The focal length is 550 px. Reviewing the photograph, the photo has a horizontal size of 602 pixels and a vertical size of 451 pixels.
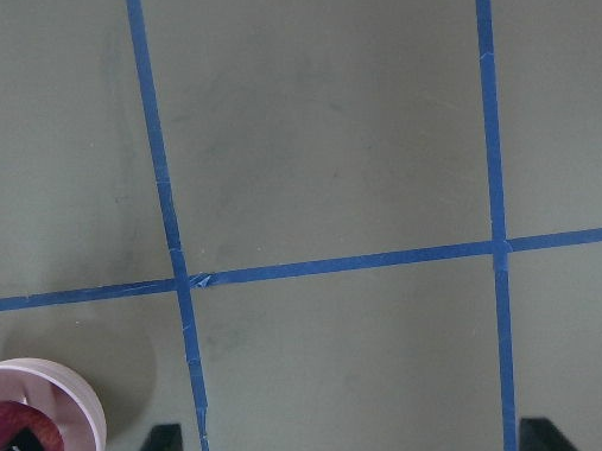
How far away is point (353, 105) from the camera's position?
1.255ft

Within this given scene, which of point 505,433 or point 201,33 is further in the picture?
point 505,433

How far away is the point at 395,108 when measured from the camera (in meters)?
0.382

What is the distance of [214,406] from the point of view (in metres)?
0.424

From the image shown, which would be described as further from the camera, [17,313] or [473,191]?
[17,313]

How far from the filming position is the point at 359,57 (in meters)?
0.377

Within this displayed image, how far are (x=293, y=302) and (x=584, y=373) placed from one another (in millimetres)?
226

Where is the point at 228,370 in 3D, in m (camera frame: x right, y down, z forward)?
(-0.055, 0.111, 0.419)

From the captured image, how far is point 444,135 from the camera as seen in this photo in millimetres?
384

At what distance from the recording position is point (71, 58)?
0.382 meters

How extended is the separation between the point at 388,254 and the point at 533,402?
0.162 meters

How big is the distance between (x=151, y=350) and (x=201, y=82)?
202 mm

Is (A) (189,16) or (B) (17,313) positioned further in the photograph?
(B) (17,313)

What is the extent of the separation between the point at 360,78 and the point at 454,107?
0.222ft

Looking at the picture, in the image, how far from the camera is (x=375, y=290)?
40.4 cm

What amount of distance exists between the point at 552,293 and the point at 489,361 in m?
0.068

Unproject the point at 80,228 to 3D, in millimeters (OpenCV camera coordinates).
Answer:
(-161, 2, 403)

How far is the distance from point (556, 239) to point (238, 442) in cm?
28.5

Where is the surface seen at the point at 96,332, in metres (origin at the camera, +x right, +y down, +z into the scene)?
(-0.154, 0.081, 0.417)

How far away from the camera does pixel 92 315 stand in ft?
1.360

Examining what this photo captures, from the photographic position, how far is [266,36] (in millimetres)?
376
